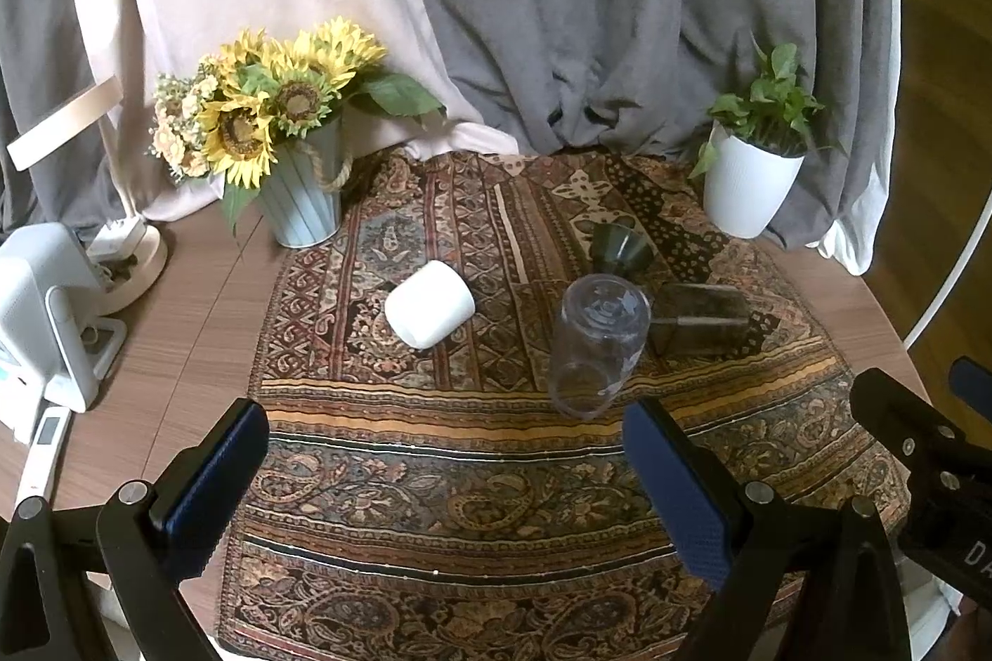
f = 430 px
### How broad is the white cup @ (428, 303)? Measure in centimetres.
Probably around 7.9 cm.

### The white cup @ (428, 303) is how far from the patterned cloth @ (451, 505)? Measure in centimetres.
~17.7 cm

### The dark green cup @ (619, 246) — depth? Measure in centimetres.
About 43.5 cm.

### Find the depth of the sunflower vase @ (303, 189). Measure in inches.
Close to 18.8 in.

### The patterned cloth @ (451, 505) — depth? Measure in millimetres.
About 303 mm.

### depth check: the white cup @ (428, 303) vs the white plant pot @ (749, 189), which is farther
The white plant pot, it's more distant.

